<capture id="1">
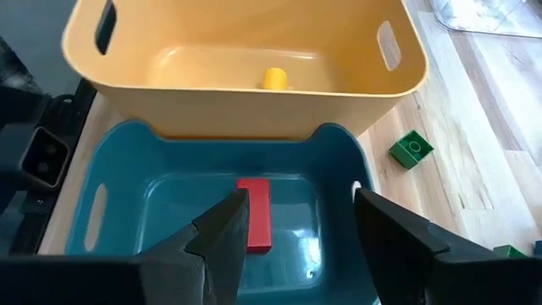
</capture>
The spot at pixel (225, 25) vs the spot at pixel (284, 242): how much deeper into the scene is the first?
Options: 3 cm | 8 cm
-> 8 cm
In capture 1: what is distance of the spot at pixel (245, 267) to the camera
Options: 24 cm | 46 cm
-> 24 cm
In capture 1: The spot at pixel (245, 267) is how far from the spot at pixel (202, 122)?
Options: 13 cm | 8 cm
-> 13 cm
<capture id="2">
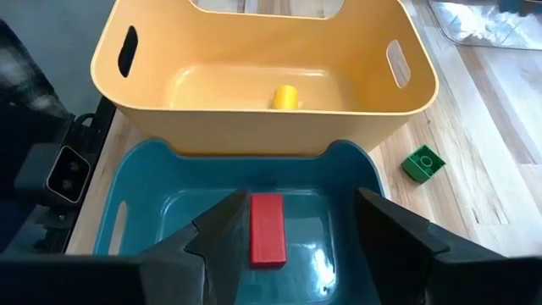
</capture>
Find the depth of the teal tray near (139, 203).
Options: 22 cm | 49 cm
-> 22 cm
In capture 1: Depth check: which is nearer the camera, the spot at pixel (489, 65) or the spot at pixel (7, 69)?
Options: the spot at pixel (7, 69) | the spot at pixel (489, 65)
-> the spot at pixel (7, 69)
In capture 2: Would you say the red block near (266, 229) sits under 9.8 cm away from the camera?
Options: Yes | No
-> No
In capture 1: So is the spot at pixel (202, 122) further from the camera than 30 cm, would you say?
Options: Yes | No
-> No
